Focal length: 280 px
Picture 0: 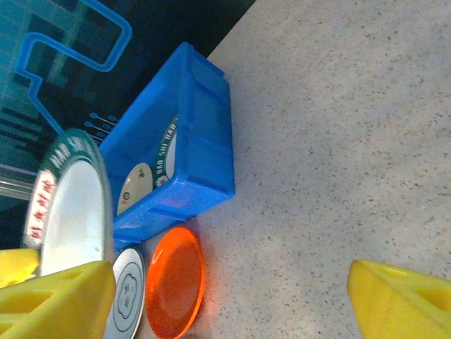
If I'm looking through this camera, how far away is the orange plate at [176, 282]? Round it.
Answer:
40 cm
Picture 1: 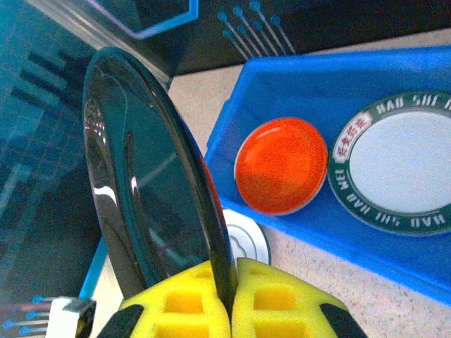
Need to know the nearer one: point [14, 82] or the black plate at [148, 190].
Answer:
the black plate at [148, 190]
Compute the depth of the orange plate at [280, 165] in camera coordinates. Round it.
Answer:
43 cm
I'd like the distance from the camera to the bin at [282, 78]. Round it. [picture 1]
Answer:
44 cm
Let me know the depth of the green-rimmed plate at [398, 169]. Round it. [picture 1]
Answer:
33 cm
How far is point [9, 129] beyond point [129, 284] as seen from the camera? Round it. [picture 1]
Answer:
39 cm
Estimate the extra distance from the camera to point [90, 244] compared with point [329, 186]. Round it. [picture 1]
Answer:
34 cm
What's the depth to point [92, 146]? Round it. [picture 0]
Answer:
19 cm
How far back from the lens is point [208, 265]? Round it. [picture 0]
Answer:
37 cm
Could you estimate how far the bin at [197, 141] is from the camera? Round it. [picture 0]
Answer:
34 cm
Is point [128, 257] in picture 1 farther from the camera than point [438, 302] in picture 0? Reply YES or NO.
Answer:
YES
